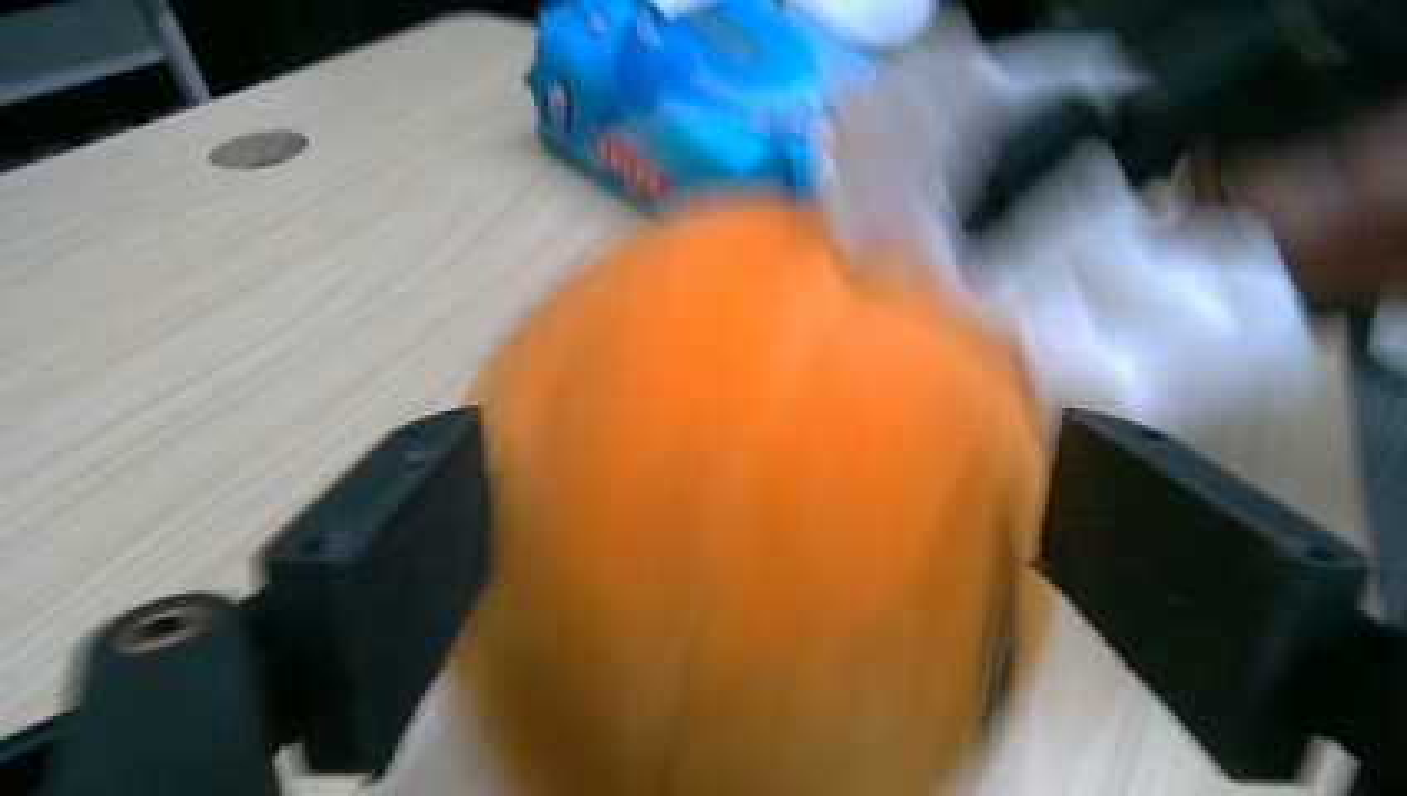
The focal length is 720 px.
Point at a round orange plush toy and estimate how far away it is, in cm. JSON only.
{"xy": [764, 429], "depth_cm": 10.3}
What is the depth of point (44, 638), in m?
0.186
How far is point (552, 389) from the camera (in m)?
0.097
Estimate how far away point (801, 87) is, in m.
0.313
